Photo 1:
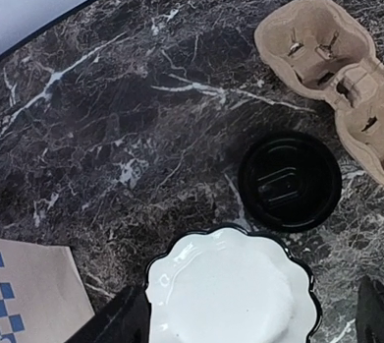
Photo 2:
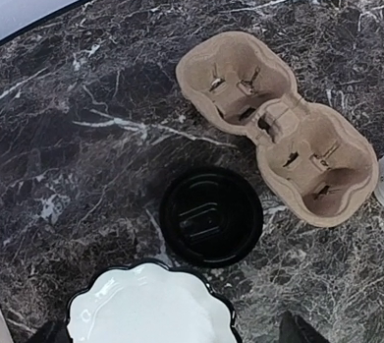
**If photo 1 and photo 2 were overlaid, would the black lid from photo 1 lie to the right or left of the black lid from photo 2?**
right

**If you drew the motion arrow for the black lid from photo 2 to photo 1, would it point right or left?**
right

